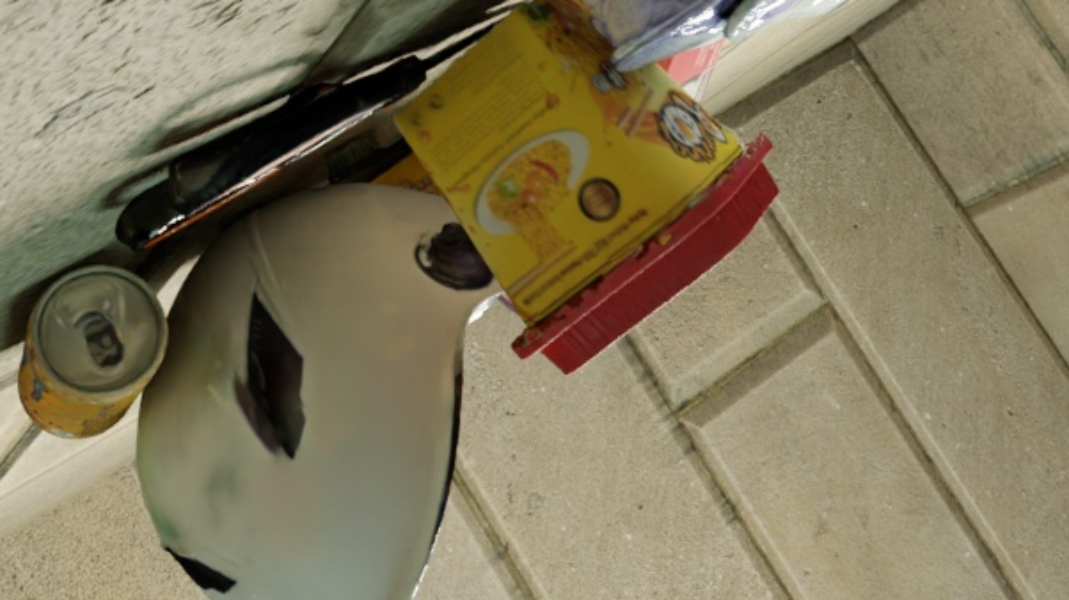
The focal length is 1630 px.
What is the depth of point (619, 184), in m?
0.795
